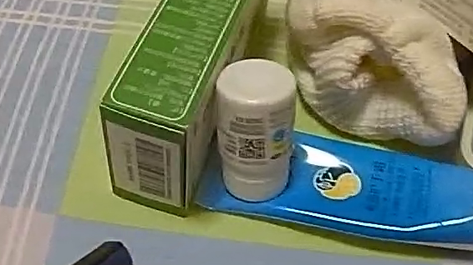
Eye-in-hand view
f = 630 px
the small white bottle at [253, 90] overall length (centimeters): 5.4
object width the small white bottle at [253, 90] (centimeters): 2.6
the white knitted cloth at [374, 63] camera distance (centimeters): 24.3
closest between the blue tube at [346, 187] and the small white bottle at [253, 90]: small white bottle
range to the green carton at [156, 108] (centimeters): 19.0
